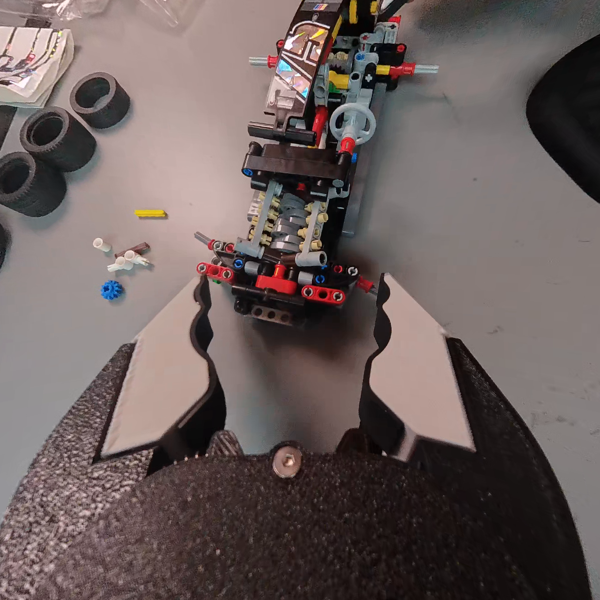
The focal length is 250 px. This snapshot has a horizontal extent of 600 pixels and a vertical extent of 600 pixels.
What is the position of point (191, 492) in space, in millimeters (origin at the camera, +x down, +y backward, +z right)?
(36, -47, -20)

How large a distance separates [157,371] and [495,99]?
0.860ft

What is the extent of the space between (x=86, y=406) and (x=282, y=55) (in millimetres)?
178

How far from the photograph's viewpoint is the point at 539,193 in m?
0.159

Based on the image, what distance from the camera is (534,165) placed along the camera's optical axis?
0.535 ft

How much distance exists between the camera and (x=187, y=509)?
45mm

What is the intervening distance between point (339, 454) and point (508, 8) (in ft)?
1.063

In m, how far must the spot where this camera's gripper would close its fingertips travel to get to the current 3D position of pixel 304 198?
0.044

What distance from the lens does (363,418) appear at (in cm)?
8.1

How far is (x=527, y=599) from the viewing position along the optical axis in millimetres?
36

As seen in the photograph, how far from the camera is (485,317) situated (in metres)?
0.148

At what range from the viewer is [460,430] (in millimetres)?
62

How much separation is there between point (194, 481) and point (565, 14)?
1.149 ft

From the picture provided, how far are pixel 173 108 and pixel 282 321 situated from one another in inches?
8.17

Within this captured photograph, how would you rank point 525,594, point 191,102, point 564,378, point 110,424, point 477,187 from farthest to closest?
point 191,102 → point 477,187 → point 564,378 → point 110,424 → point 525,594

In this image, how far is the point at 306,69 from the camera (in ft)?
0.426

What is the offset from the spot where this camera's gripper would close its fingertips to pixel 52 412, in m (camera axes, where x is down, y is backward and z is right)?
(0.089, -0.015, -0.164)

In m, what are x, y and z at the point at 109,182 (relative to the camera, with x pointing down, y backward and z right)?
(-0.095, -0.202, -0.153)

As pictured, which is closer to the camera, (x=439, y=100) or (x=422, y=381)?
(x=422, y=381)

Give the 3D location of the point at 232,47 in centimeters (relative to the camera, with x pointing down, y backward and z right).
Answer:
(-21.7, -21.6, -5.8)

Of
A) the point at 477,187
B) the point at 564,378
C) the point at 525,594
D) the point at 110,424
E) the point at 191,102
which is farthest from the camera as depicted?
the point at 191,102

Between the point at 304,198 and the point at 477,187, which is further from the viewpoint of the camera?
the point at 477,187

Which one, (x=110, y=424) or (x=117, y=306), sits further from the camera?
(x=117, y=306)

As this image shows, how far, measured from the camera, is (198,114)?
0.206 metres

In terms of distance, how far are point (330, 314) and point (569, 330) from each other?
13.3 cm

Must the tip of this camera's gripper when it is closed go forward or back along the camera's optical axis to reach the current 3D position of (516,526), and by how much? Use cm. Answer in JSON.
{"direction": "back", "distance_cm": 10.6}

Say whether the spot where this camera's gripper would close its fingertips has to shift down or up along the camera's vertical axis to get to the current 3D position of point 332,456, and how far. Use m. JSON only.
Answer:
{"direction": "down", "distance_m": 0.047}
